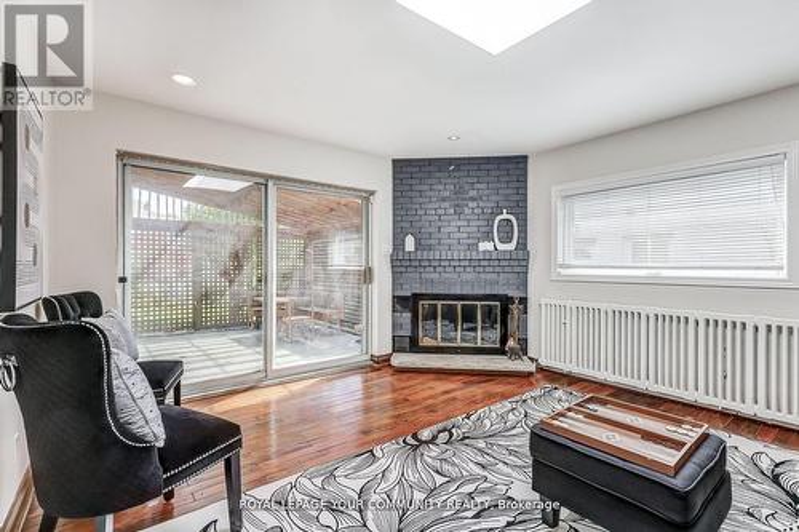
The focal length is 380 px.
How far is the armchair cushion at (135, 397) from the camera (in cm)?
128.4
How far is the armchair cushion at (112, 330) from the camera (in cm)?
214.8
